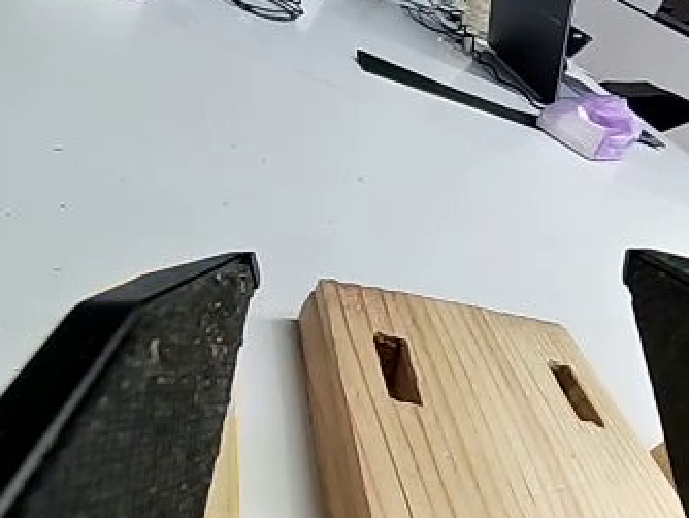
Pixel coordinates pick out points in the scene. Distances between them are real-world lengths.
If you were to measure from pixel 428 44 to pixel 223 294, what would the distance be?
93.7 cm

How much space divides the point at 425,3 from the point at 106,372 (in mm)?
1356

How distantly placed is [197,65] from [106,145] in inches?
6.77

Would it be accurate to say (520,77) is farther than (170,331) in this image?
Yes

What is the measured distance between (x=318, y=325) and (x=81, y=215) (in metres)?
0.116

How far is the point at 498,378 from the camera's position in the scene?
25.6cm

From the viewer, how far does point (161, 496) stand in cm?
7.5

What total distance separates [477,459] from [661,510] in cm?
7.8

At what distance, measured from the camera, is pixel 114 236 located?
11.04 inches

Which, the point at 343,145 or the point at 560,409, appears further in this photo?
the point at 343,145

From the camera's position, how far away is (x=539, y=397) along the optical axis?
0.257 m

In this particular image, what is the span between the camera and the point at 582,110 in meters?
0.746

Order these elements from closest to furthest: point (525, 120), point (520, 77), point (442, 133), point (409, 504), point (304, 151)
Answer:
point (409, 504)
point (304, 151)
point (442, 133)
point (525, 120)
point (520, 77)

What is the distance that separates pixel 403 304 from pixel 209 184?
0.442 ft

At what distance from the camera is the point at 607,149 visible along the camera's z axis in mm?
749

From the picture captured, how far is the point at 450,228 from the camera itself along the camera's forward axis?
16.45 inches

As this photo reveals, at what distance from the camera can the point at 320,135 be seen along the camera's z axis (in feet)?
1.538

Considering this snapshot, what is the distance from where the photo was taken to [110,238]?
279mm

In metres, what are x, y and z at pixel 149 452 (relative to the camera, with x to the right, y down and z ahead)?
(-0.021, 0.021, 0.072)

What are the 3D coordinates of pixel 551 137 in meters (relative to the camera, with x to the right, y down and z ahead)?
(0.266, -0.156, 0.770)

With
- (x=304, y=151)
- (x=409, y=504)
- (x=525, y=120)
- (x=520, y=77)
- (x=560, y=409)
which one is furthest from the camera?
(x=520, y=77)

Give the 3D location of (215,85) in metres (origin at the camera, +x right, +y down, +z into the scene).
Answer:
(-0.093, -0.128, 0.469)

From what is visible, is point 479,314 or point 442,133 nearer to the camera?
point 479,314
